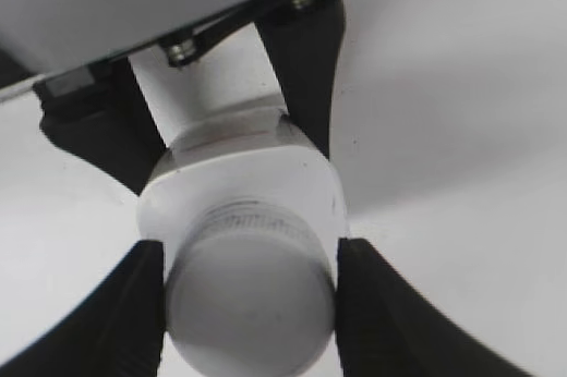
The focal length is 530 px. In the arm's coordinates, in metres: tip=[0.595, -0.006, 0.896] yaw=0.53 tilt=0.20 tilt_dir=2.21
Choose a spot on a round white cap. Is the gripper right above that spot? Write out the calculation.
Round white cap: pixel (246, 307)
Going straight down, the gripper lands at: (252, 279)
Offset right in the picture ≈ -0.001 m
Offset up in the picture ≈ -0.003 m
Picture right, in the arm's axes = (cos(yaw), sin(yaw)) = (cos(0.53), sin(0.53)) = (0.863, 0.506)
Picture up, in the arm's axes = (-sin(yaw), cos(yaw)) = (-0.506, 0.863)
Move = offset right × picture right + offset up × picture up = -0.001 × (0.863, 0.506) + (-0.003) × (-0.506, 0.863) = (0.001, -0.003) m
Target = tip + move = (0.595, -0.006) + (0.001, -0.003) = (0.596, -0.009) m
Length of the move = √(0.001² + (-0.003)²) = 0.003 m
Lined up (within 0.02 m)? 0.003 < 0.02, so yes
